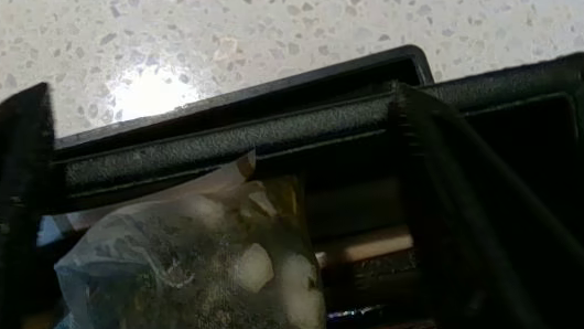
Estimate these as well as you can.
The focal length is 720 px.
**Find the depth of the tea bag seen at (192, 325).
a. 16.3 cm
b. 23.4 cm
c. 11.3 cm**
c. 11.3 cm

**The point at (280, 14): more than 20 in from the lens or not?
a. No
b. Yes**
a. No

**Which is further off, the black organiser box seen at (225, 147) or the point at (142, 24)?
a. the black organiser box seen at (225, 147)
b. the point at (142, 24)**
b. the point at (142, 24)

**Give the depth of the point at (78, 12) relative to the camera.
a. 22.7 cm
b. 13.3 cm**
a. 22.7 cm

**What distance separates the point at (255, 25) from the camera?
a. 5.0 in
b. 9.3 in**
b. 9.3 in

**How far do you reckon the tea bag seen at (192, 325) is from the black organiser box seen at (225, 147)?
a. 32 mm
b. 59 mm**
a. 32 mm

